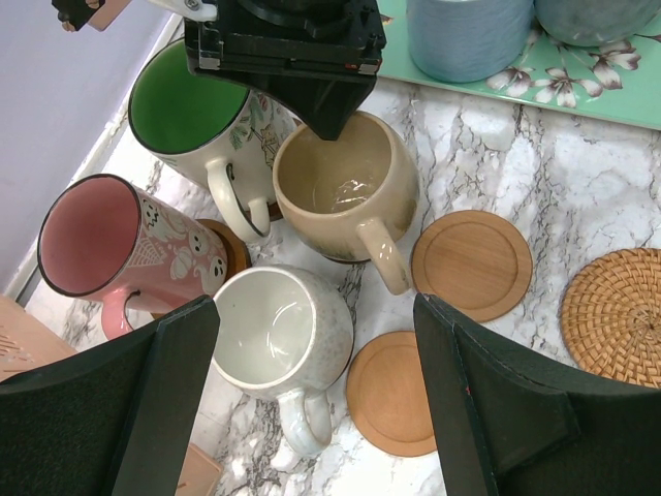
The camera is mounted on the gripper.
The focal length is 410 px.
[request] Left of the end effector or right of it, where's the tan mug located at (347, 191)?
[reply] right
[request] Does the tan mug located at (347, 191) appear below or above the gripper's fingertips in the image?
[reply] above
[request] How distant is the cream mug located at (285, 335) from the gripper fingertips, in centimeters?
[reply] 19.1
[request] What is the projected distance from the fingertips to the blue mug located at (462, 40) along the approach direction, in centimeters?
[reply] 24.5
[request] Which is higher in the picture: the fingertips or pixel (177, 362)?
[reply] the fingertips
